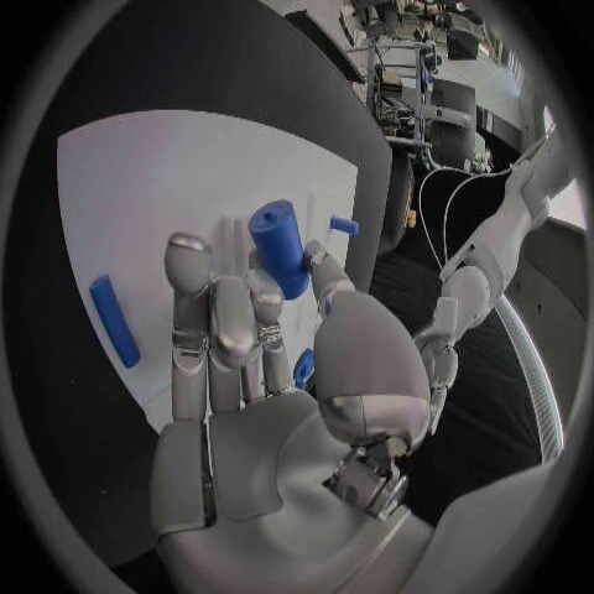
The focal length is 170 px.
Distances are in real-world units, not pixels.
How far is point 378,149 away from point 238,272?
0.46 m

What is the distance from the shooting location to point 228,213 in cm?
12.1

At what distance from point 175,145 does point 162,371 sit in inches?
5.39

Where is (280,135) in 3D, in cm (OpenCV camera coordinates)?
(-1.1, -12.3, 13.0)

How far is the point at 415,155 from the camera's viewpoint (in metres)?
1.04

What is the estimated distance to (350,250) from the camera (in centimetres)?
37.4

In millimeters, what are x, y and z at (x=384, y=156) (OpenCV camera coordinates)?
(291, -357, 409)

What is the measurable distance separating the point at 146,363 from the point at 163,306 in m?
0.04

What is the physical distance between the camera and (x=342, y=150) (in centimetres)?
22.5

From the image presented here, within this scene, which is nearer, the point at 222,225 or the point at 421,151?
the point at 222,225

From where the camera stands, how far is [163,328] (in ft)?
0.34

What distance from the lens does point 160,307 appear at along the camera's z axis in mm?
99

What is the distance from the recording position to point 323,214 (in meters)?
0.22

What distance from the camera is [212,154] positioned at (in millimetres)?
94

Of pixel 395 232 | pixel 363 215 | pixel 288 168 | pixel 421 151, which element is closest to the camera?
pixel 288 168

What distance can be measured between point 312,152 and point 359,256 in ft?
1.08

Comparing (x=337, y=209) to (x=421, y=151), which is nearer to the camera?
(x=337, y=209)

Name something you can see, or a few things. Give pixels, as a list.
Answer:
- blue peg (114, 321)
- blue cylinder (279, 246)
